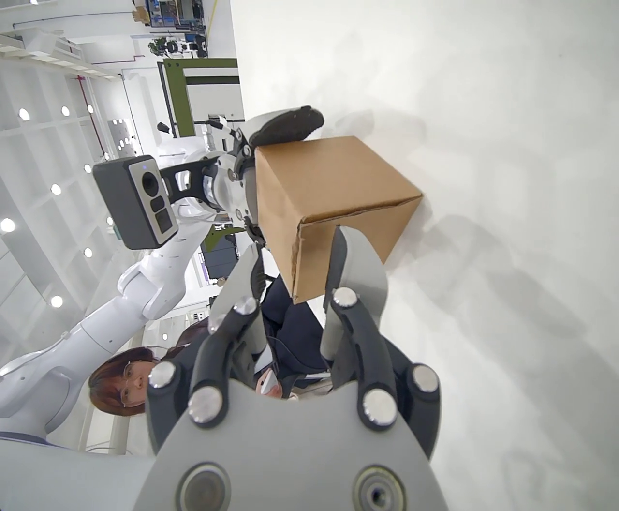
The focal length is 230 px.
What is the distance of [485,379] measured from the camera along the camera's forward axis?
122 millimetres

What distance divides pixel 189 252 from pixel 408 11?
15.74 inches

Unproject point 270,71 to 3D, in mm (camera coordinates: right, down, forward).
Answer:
(-41, -244, 313)

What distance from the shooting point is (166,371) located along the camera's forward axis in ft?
0.22

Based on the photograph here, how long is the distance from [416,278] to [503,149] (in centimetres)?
9.3

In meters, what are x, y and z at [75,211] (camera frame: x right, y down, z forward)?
(-4.879, -0.746, 4.816)

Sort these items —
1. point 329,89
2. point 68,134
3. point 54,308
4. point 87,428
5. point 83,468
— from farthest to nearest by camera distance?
point 68,134 → point 54,308 → point 87,428 → point 83,468 → point 329,89

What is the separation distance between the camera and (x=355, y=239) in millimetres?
100

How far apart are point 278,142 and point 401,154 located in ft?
0.28

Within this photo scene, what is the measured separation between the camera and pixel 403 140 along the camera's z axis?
139 millimetres

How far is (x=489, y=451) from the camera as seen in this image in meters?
0.13

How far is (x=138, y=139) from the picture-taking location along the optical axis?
5.70 metres

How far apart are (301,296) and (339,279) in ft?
0.25

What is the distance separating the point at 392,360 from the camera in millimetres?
74

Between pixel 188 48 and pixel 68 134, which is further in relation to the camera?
pixel 68 134

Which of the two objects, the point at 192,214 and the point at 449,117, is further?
the point at 192,214

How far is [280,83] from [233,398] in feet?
1.12

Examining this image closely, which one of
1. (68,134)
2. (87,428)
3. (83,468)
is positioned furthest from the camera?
(68,134)

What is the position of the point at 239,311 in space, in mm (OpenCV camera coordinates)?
(-22, 24, 83)

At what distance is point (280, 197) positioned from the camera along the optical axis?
134 mm

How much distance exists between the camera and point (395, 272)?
0.18m

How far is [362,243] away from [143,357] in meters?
0.99

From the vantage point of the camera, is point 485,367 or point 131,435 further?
point 131,435
